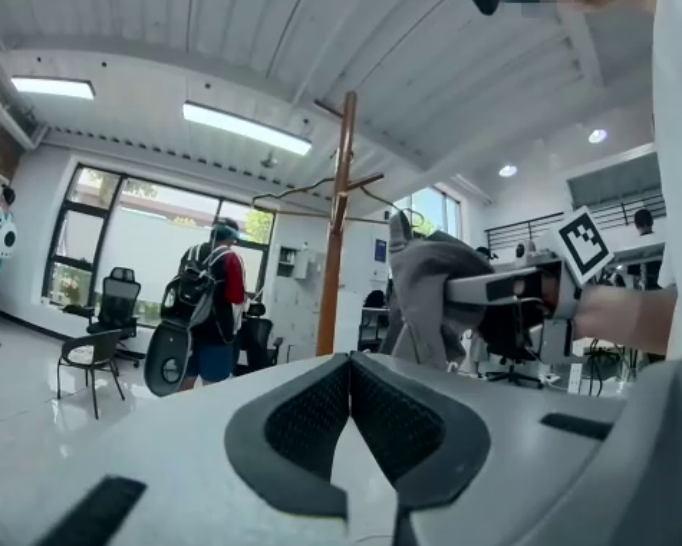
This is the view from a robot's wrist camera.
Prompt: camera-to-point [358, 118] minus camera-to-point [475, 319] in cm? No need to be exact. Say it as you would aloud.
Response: one hundred sixty-three centimetres

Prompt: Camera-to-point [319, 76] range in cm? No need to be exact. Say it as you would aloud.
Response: one hundred thirty-nine centimetres

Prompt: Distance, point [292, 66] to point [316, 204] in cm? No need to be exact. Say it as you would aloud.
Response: two hundred forty-seven centimetres

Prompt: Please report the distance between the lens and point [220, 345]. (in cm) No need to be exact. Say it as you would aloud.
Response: one hundred thirty-seven centimetres

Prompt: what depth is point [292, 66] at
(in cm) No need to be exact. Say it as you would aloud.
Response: one hundred twenty-nine centimetres

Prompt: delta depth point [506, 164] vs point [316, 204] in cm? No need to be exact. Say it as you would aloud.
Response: one hundred twenty-two centimetres

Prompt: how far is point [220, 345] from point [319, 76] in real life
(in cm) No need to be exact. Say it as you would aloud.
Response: two hundred twenty-five centimetres

